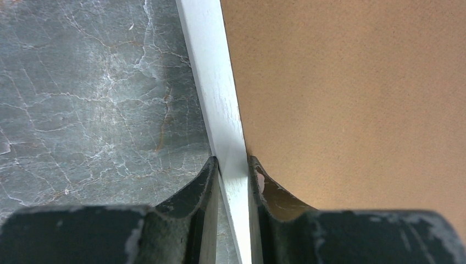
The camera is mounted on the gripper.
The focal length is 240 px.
From where this photo was taken, how far away is the thin brown backing board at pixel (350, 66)? A rough figure will do. -> Somewhere near 154 millimetres.
is the gripper right of the thin brown backing board
Yes or no? -> No.
